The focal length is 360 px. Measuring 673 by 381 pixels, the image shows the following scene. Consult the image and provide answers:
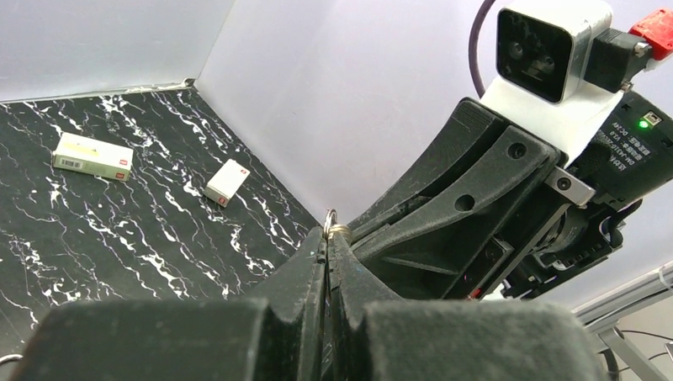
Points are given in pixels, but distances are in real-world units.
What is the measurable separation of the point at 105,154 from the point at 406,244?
2.119 feet

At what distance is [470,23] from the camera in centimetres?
65.5

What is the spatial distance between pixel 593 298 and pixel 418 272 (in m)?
0.70

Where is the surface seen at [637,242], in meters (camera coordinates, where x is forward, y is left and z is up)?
(0.652, -0.540, -0.094)

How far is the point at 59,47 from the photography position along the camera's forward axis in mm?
650

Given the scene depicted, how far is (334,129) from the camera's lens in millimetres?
849

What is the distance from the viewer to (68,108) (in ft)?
2.28

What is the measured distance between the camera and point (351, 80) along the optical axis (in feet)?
2.61

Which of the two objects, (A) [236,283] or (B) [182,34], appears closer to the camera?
(A) [236,283]

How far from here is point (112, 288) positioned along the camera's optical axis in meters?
0.53

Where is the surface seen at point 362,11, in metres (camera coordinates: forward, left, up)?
(0.739, -0.054, 0.365)

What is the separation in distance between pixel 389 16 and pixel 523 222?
0.65 m

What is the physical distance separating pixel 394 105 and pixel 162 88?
580 mm

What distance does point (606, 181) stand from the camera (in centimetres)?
21.4

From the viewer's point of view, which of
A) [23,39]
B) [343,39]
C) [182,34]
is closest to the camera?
[23,39]

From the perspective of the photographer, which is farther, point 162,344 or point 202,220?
point 202,220

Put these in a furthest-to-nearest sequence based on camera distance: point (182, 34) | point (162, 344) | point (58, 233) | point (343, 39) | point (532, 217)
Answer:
point (182, 34) → point (343, 39) → point (58, 233) → point (532, 217) → point (162, 344)

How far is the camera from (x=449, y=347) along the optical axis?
0.122 feet

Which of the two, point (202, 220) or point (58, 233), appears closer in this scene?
point (58, 233)

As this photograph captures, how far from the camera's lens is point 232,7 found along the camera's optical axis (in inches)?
35.00

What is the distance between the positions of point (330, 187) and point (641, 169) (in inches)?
28.47

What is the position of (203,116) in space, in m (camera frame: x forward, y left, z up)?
(0.927, 0.342, 0.190)

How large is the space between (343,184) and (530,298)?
1.593 ft
